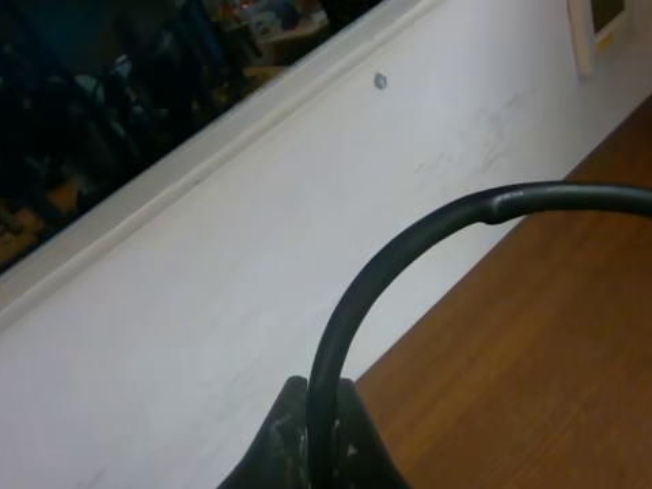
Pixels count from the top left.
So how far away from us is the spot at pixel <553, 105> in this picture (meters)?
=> 0.680 meters
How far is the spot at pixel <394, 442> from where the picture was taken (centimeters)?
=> 53.7 centimeters
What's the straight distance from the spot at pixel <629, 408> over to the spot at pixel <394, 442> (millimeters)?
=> 256 millimeters
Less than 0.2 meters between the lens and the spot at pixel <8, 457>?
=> no
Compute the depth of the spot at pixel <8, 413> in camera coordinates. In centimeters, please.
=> 41.4 centimeters
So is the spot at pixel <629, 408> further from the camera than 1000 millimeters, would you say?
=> no
